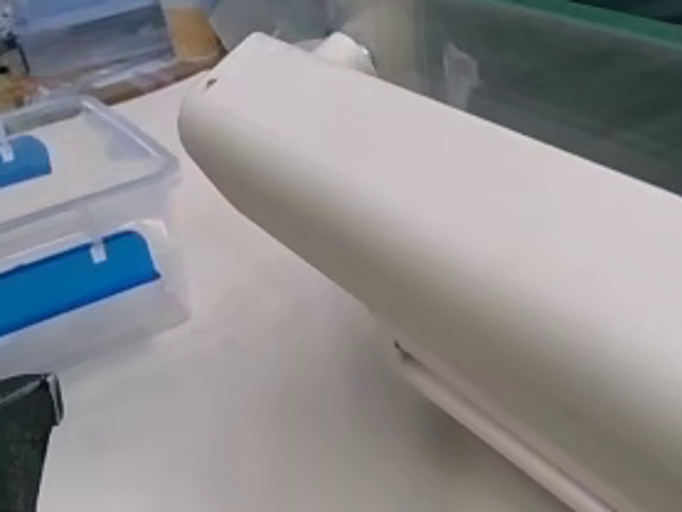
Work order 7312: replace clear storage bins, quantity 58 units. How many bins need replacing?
The work order calls for 58 units.
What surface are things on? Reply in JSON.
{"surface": "white tabletop"}
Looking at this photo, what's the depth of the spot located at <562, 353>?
9.2 centimetres.
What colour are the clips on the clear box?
The clips are blue.
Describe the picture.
A long white object with a rounded edge extends over a white surface, next to a clear plastic box with blue parts and in front of a translucent bin with a green rim.
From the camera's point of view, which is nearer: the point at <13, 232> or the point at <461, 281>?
The point at <461, 281>.
